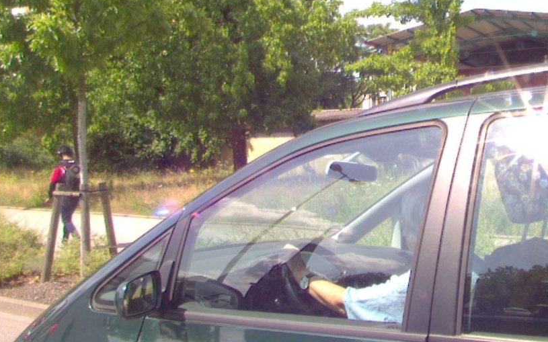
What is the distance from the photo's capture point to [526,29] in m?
45.5

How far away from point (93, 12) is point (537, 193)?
696cm

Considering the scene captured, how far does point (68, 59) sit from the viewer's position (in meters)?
7.71

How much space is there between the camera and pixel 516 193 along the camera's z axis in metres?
1.65

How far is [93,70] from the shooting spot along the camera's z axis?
7903 mm

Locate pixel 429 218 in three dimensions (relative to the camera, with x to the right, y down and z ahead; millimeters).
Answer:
(471, 136, 1939)

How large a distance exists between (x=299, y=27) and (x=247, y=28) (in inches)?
95.3

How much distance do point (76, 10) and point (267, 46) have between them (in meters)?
11.4

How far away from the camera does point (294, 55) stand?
22.5m

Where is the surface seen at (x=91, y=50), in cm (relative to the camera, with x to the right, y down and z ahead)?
(-223, -146, 868)

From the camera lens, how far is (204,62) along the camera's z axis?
19532 millimetres

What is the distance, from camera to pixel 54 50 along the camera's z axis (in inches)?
299

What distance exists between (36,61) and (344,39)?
1078 centimetres

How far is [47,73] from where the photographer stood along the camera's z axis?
8.12 metres

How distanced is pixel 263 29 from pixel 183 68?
2.64 meters

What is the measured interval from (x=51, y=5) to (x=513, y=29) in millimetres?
44197

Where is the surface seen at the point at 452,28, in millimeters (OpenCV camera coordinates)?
(4312, -3289, 15399)

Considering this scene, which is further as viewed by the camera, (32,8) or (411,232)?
(32,8)

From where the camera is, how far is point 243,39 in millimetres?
20320

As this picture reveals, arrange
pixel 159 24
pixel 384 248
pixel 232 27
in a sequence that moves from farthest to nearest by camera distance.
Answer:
pixel 232 27, pixel 159 24, pixel 384 248

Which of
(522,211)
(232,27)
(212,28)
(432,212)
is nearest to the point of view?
(522,211)

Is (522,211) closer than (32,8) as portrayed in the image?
Yes

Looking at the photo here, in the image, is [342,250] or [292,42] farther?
[292,42]
